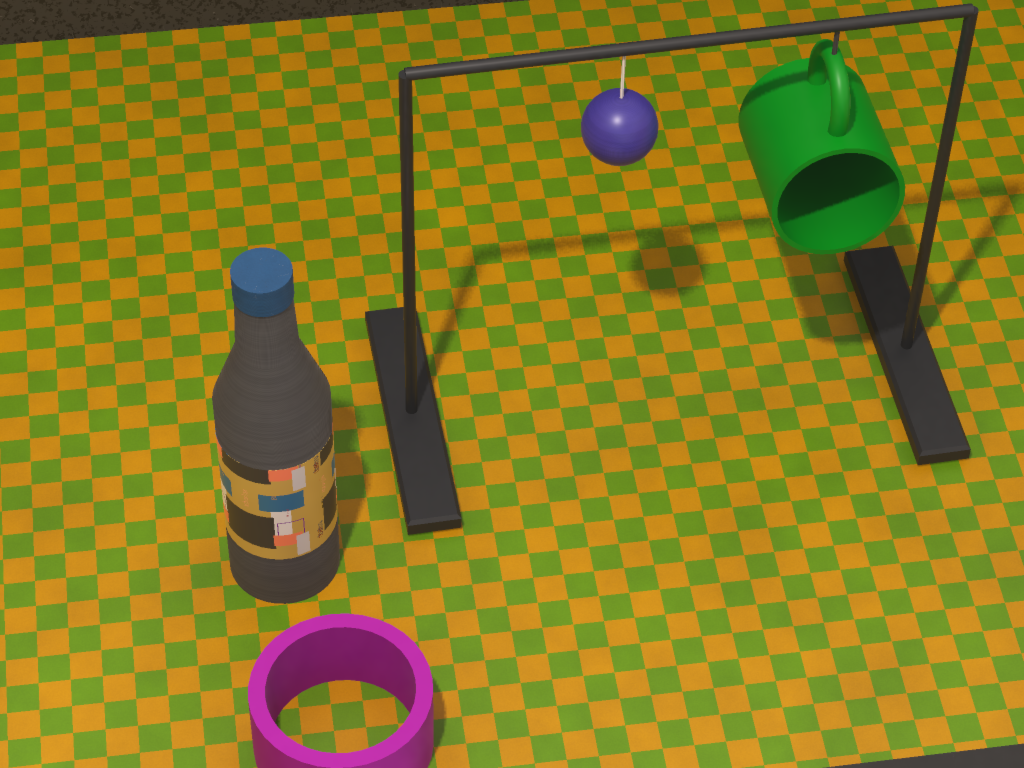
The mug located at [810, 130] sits 4.5 ft from the camera.
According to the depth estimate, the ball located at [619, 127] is 4.4 ft from the camera.
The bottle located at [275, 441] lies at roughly 4.3 ft from the camera.
